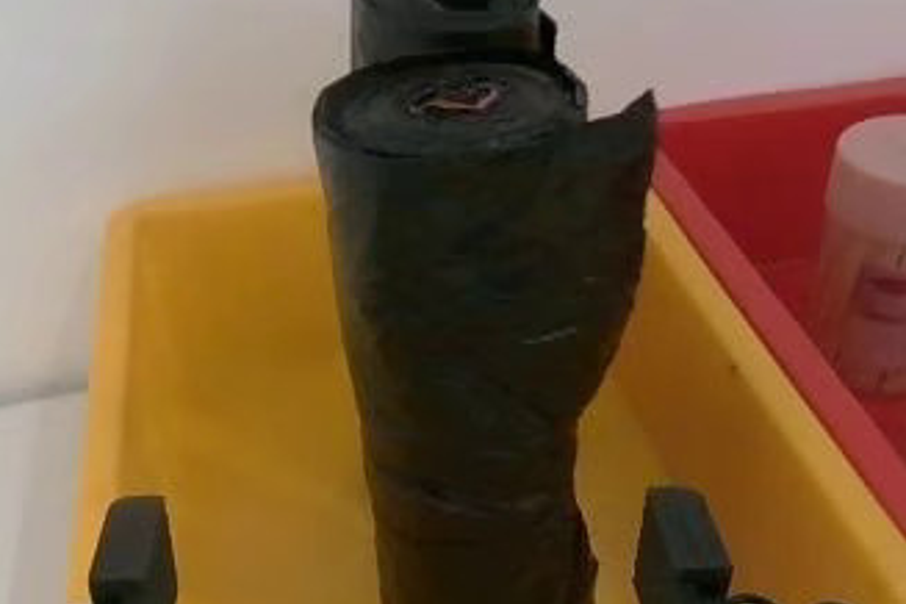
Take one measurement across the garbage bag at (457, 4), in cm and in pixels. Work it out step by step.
Real size ~ 4.2 cm
Opposite edges: (352, 10), (538, 0)
Size in pixels = sqrt((538 - 352)**2 + (10 - 0)**2) = 186 px
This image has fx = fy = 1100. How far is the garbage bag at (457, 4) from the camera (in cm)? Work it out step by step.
Distance = focal length * real size / size in pixels = 1100 * 4.2 / 186 = 24.8 cm
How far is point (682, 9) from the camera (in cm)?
38.6
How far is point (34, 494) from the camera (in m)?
0.365
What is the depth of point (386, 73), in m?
0.208
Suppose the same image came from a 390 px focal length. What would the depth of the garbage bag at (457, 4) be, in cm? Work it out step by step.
Distance = focal length * real size / size in pixels = 390 * 4.2 / 186 = 8.8 cm
